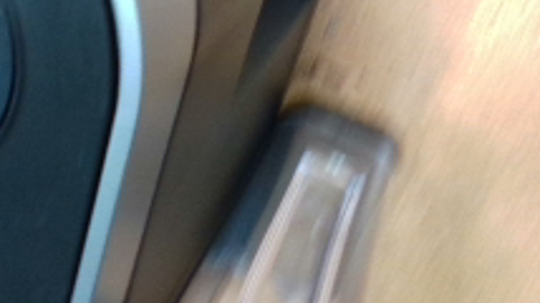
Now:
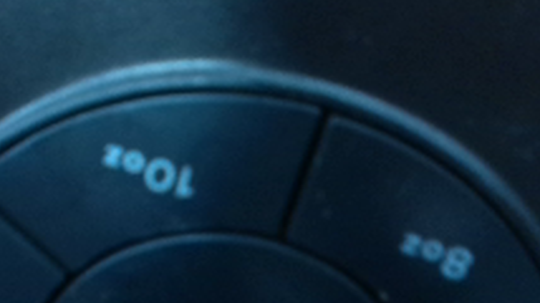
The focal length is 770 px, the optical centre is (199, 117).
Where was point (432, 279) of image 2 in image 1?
out of view
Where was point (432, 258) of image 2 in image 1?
out of view
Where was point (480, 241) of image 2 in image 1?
out of view
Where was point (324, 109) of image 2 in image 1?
out of view
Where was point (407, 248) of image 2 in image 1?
out of view
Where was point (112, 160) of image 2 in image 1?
out of view
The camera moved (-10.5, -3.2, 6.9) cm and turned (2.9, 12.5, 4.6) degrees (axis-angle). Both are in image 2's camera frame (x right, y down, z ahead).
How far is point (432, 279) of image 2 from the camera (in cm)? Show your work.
In image 1: out of view, so can't triangulate
Depth by eye: about 6.9 cm
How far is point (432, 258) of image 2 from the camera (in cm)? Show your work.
In image 1: out of view, so can't triangulate
Depth by eye: about 6.9 cm
